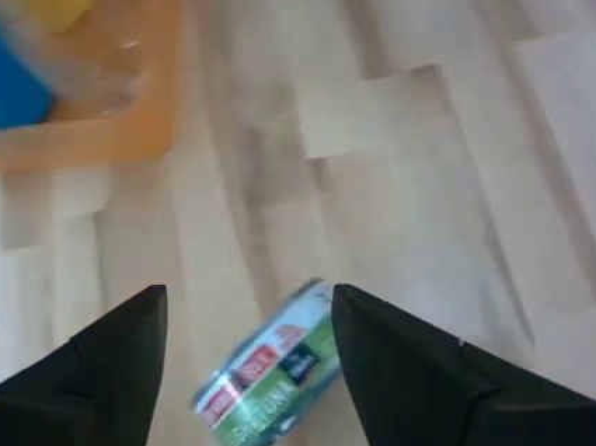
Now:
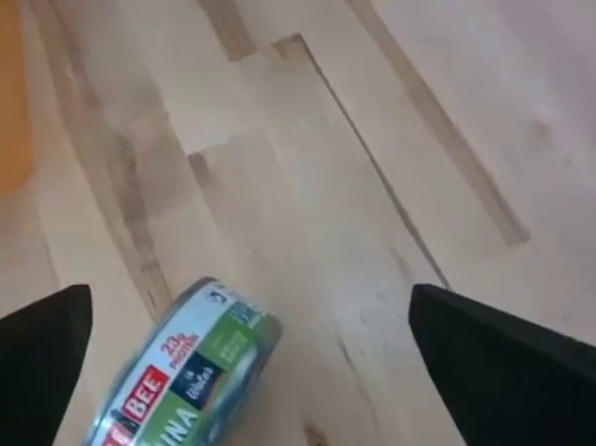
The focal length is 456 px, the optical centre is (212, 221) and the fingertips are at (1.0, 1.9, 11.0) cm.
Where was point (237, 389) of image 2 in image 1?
[329, 377]
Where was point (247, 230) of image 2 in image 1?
[352, 237]
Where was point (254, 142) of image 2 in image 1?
[374, 159]
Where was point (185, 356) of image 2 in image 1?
[293, 343]
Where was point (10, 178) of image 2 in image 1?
[151, 151]
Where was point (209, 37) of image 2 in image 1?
[348, 49]
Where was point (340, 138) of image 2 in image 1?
[455, 172]
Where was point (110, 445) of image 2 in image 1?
[222, 394]
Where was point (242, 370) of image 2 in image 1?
[334, 363]
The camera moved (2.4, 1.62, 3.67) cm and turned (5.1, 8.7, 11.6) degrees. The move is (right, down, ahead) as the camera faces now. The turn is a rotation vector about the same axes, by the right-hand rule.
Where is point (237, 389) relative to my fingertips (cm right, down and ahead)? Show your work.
In image 1: (329, 377)
Lens distortion: small
With the camera's turn undone = (329, 377) rotated by (-5.1, -8.7, -11.6) degrees = (293, 398)
Parallax in x = 293 - 237 = 56 px
Pixels from centre = 293 - 212 = 81 px
Depth = (focal length * move right - pixels from centre * move ahead) / parallax = (456 * 2.4 - 81 * 3.67) / 56 = (1094.4 - 297.27) / 56 = 797.13 / 56 = 14.2 cm
Right of the camera = (x - centre x) * depth / focal length = (237 - 212) * 14.2 / 456 = 0.8 cm
Down from the camera = (y - centre y) * depth / focal length = (389 - 221) * 14.2 / 456 = 5.2 cm
From the fingertips = (right, down, depth) - fingertips = (0.8, 5.2, 14.2) - (1.0, 1.9, 11.0) = (-0.2, 3.3, 3.2) cm
Between the fingers? no
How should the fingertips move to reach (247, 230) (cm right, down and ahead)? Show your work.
In image 1: (352, 237)
Lens distortion: small
With the camera's turn undone = (352, 237) rotated by (-5.1, -8.7, -11.6) degrees = (284, 256)
Parallax in x = 284 - 247 = 37 px
Pixels from centre = 284 - 212 = 72 px
Depth = (focal length * move right - pixels from centre * move ahead) / parallax = (456 * 2.4 - 72 * 3.67) / 37 = (1094.4 - 264.24) / 37 = 830.16 / 37 = 22.4 cm
Right of the camera = (x - centre x) * depth / focal length = (247 - 212) * 22.4 / 456 = 1.7 cm
Down from the camera = (y - centre y) * depth / focal length = (230 - 221) * 22.4 / 456 = 0.4 cm
From the fingertips = (right, down, depth) - fingertips = (1.7, 0.4, 22.4) - (1.0, 1.9, 11.0) = (0.7, -1.5, 11.4) cm
Between the fingers? no
